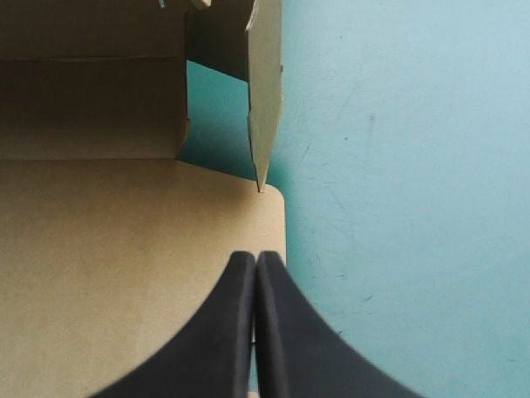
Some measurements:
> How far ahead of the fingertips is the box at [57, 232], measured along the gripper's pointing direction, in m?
The box at [57, 232] is 0.193 m ahead.
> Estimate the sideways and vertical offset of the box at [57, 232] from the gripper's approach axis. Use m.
The in-plane displacement from the gripper axis to the box at [57, 232] amounts to 0.151 m to the left and 0.092 m down.
